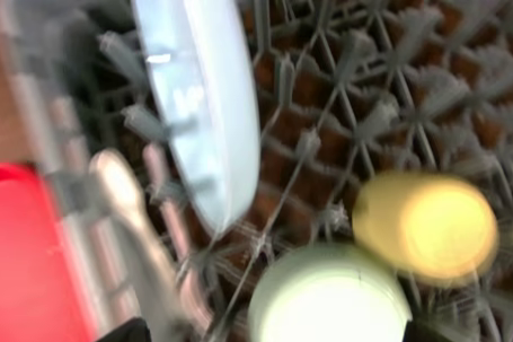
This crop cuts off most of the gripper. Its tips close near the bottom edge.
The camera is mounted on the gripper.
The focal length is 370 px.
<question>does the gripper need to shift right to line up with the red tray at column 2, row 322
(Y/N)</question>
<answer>N</answer>
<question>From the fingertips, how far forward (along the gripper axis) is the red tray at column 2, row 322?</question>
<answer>Roughly 17.2 centimeters.</answer>
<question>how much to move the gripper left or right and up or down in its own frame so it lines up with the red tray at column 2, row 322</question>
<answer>24.2 centimeters to the left, then 15.7 centimeters down.</answer>
